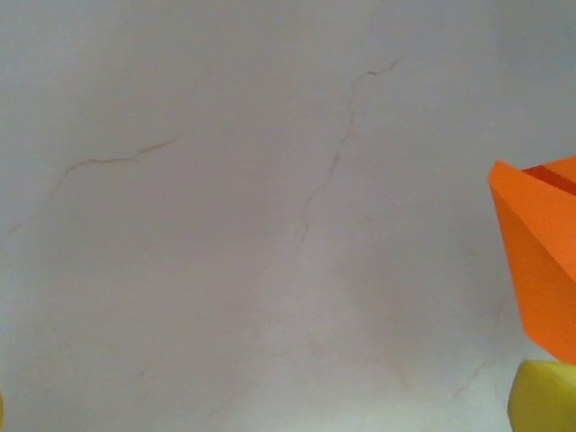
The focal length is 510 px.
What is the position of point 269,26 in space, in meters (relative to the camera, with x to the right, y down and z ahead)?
(-0.015, -0.152, 0.402)

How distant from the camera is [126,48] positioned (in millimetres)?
343

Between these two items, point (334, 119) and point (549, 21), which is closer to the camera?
point (334, 119)

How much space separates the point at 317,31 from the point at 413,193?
15.4 cm

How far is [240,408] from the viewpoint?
11.53 inches

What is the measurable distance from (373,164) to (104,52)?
21.3 centimetres

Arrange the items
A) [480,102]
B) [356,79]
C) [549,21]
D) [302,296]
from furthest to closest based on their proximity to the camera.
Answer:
[549,21] > [480,102] > [356,79] > [302,296]

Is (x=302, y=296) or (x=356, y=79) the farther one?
(x=356, y=79)

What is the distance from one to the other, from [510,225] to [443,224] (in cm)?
9.3

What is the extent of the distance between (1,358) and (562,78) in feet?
1.833

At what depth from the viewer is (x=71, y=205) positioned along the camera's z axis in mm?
292

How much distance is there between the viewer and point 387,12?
46.4 centimetres

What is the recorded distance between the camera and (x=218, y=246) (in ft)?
1.053

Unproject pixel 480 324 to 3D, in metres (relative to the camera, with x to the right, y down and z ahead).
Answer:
(0.139, 0.078, 0.384)

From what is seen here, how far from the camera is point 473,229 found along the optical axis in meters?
0.413

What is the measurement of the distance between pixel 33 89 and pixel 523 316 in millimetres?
339

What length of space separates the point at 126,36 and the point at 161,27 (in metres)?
0.028

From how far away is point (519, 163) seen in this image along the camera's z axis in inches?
18.29

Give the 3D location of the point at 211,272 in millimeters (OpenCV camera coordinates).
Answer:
(-48, 35, 314)

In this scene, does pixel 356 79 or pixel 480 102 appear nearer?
pixel 356 79

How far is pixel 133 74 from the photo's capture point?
0.338 meters

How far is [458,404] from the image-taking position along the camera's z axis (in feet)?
1.157

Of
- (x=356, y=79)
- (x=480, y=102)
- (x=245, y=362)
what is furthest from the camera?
(x=480, y=102)
